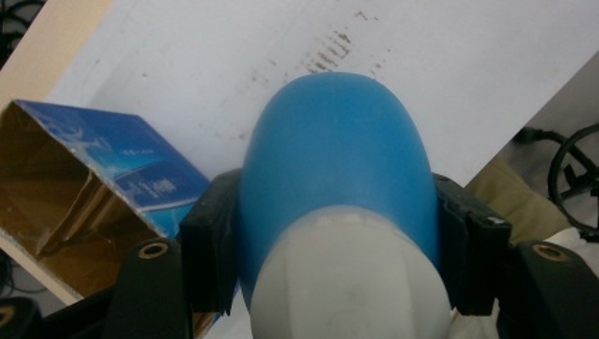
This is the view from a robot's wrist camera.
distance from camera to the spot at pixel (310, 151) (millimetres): 81
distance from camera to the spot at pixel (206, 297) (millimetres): 76
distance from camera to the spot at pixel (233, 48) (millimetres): 397
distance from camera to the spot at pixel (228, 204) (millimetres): 85
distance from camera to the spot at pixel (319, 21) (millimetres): 384
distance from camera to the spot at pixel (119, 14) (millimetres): 406
